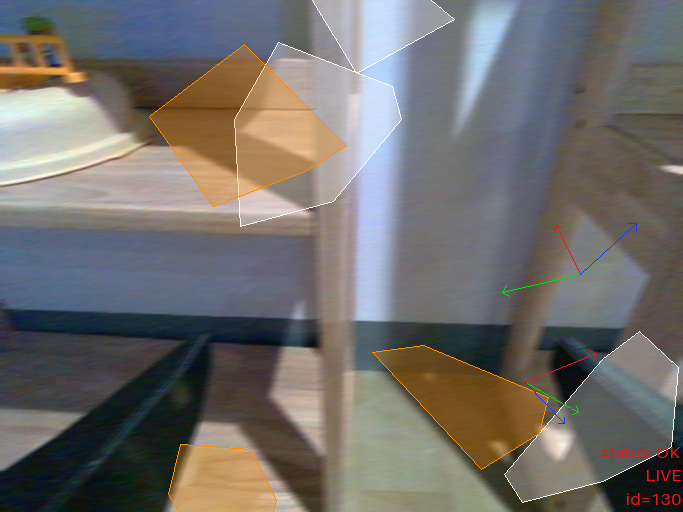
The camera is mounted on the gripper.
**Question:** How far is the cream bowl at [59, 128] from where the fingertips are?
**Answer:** 31.9 cm in a straight line.

